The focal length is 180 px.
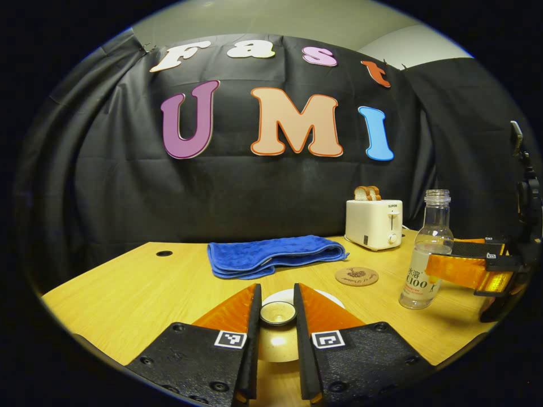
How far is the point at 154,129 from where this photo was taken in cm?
54.1

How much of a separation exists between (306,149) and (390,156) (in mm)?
412

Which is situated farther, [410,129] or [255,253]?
[410,129]

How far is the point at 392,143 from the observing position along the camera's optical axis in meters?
0.67

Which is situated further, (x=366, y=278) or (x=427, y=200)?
(x=366, y=278)

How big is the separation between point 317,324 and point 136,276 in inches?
15.55

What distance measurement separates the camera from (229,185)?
0.61m

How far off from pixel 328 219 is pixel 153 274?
1.981 feet

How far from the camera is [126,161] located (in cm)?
51.7

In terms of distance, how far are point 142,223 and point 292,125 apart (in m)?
0.70

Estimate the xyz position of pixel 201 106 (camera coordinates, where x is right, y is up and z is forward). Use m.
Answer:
(-0.231, 0.360, 0.482)

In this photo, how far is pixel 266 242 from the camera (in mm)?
524

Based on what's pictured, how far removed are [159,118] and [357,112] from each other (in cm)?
83.7

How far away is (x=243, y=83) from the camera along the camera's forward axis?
579mm

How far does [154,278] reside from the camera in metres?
0.29

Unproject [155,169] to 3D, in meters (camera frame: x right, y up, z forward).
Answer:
(-0.432, 0.145, 0.563)

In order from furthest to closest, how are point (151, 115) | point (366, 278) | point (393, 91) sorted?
point (393, 91) → point (151, 115) → point (366, 278)

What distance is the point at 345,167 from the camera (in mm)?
652

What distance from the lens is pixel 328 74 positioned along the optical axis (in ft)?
2.06

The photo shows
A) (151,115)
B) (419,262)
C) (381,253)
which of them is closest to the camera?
(419,262)

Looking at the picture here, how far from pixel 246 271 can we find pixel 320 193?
429 millimetres

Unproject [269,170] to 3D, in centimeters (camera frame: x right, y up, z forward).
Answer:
(-0.7, 13.0, 61.7)

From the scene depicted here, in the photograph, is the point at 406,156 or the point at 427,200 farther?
the point at 406,156
